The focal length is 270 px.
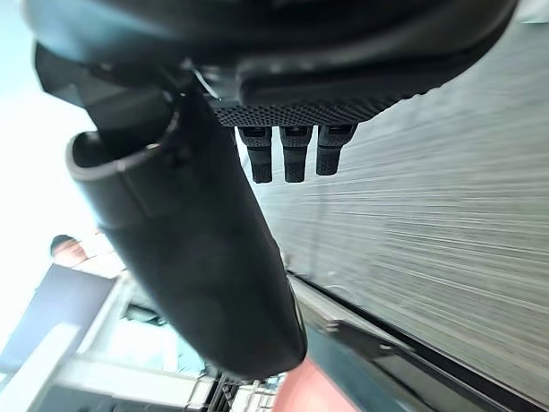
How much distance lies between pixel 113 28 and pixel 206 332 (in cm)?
6.4

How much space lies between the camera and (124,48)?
0.046 metres

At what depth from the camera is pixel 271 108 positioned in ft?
0.239

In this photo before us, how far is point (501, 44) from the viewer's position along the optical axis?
7.83 inches

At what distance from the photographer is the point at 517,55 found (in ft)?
0.618

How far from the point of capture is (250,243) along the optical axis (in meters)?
0.064

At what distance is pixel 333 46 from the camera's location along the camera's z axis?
0.160 ft

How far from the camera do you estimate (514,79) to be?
189 millimetres

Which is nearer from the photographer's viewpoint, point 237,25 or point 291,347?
point 237,25

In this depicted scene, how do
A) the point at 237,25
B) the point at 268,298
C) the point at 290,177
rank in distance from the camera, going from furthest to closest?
the point at 290,177, the point at 268,298, the point at 237,25

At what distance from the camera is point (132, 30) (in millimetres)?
44

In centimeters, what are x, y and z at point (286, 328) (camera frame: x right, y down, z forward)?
(0.3, 3.5, 7.6)

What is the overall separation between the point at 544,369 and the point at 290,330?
17.2 centimetres

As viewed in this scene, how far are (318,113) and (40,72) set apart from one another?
61 mm

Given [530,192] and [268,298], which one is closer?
[268,298]

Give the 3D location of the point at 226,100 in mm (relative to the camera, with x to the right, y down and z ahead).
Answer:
(-11, -23, 60)

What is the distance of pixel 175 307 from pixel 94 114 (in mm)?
44

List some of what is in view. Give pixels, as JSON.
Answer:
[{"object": "person", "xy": [67, 259]}]
